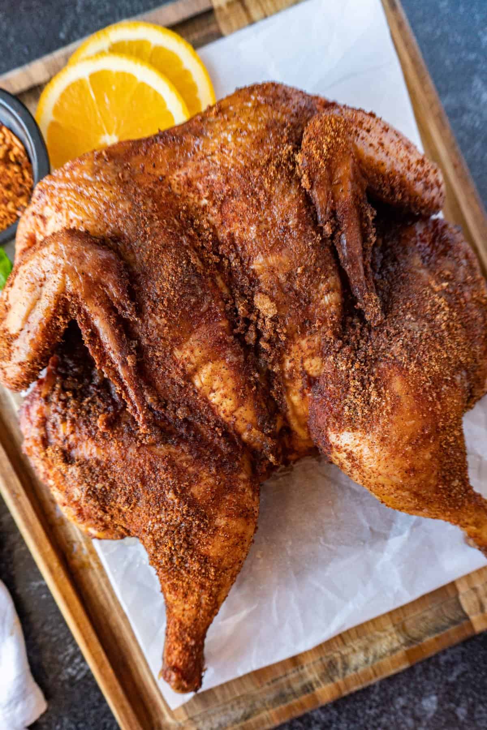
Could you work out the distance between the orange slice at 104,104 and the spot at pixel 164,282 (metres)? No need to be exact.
0.12 metres.
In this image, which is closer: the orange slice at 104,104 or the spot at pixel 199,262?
The spot at pixel 199,262.
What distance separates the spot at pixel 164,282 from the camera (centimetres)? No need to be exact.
32 centimetres.
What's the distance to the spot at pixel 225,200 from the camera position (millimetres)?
319 millimetres.
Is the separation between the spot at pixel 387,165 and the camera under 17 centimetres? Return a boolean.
False
